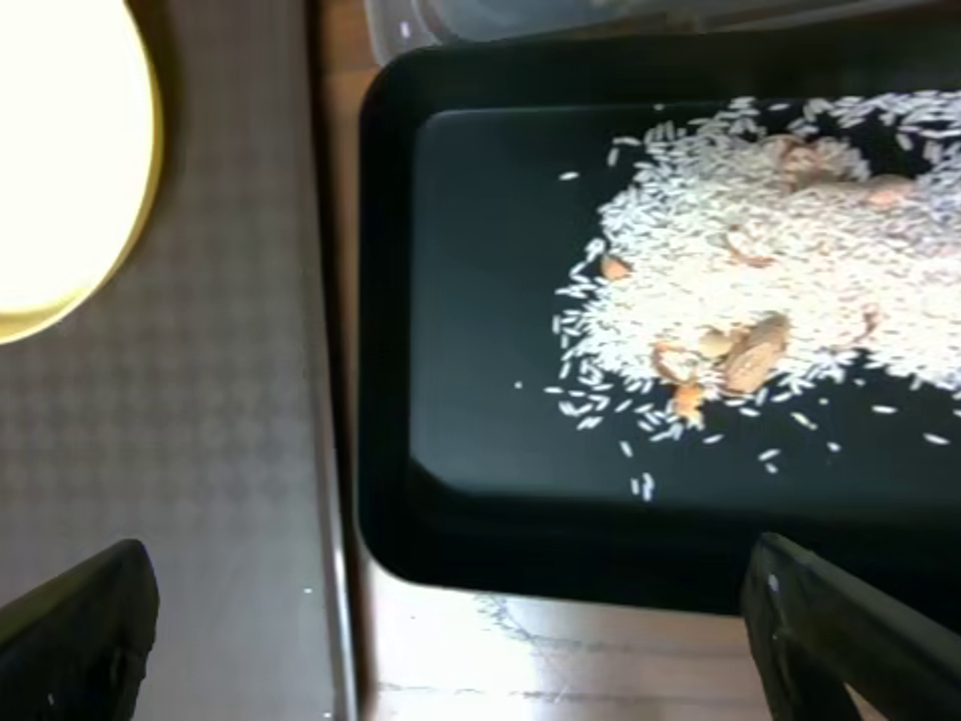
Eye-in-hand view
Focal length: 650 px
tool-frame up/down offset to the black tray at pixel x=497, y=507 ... 0.094 m down.
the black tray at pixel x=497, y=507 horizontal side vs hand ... Right.
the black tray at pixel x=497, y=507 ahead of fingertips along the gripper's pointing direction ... 0.144 m.
